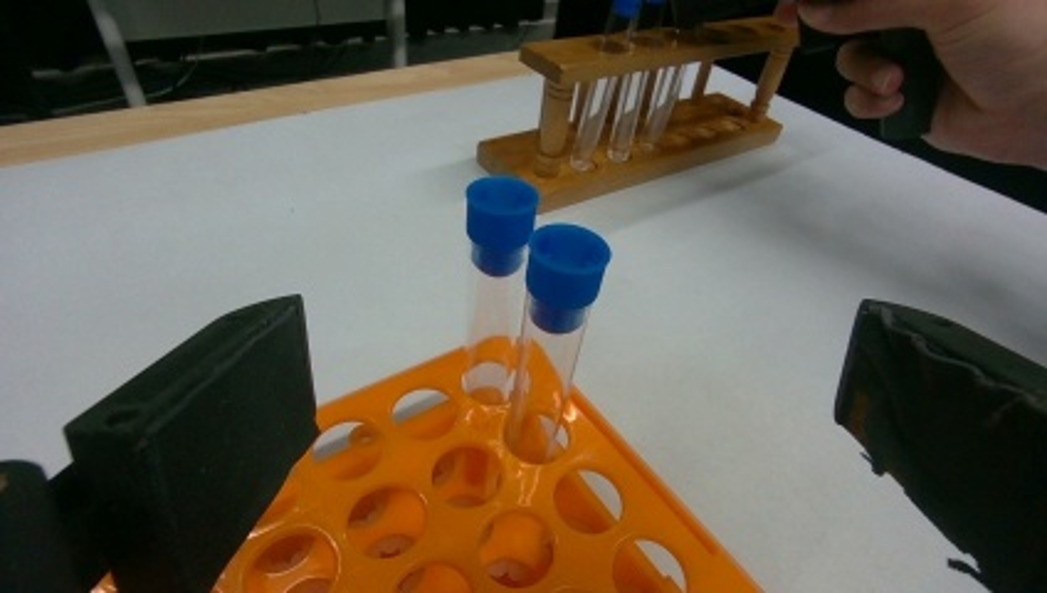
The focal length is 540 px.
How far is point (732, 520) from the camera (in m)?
0.19
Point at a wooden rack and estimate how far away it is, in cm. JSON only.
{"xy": [717, 127], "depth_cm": 40.4}
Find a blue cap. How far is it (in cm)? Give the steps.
Pixel: (500, 196)
Edges: (502, 179), (502, 275)
Size in the image = 275 - 179 = 96 px
True size ≈ 2.2 cm
Depth = focal length × true size / size in the image = 540 × 2.2 / 96 = 12.4 cm
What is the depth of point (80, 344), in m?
0.21
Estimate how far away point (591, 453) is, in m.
0.15
